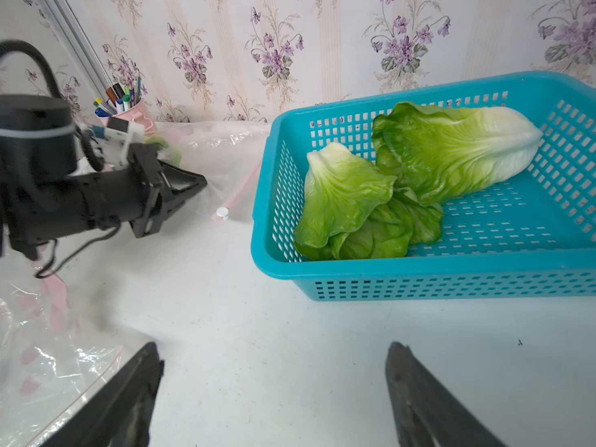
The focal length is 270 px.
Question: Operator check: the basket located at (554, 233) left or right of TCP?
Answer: right

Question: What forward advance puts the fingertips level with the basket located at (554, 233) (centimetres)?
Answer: about 18.7 centimetres

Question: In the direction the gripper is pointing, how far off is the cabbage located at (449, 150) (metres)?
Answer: about 0.239 metres

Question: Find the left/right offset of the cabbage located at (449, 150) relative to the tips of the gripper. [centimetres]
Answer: right 20.0 centimetres

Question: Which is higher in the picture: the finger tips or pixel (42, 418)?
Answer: the finger tips

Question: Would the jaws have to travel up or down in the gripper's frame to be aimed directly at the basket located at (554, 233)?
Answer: down

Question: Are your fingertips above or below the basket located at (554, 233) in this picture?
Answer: below

